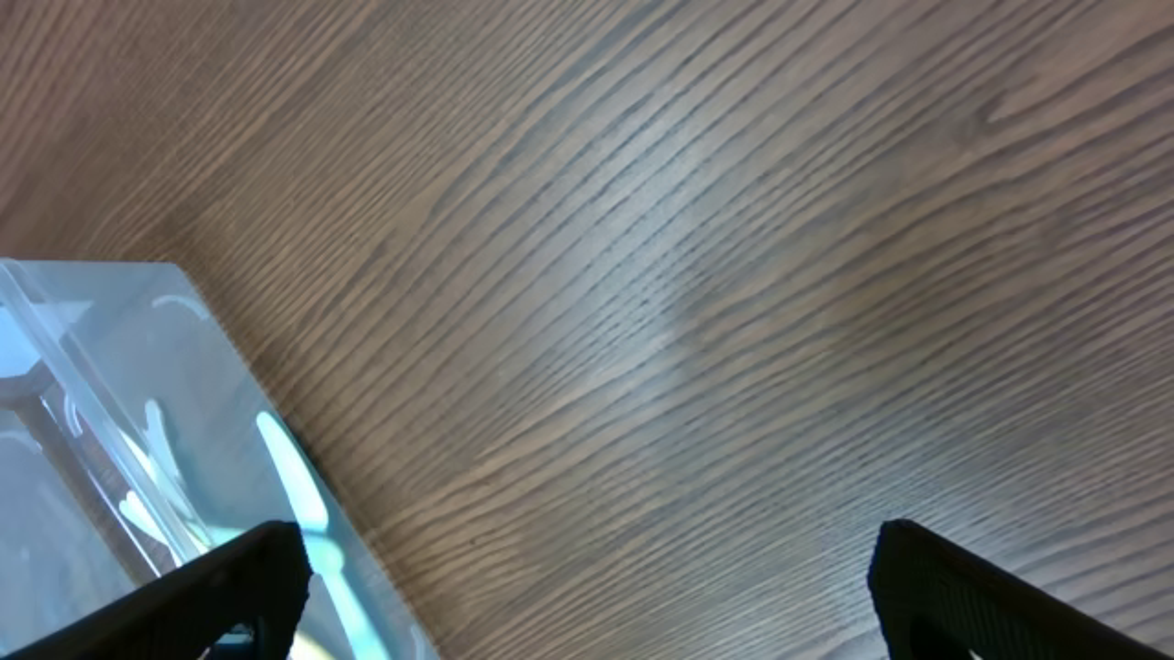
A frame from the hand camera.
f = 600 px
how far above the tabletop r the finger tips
About 7.4 inches.
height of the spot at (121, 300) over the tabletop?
About 0.7 inches.
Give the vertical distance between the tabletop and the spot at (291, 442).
About 0.0 inches.
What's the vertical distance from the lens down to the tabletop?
About 10.7 inches.
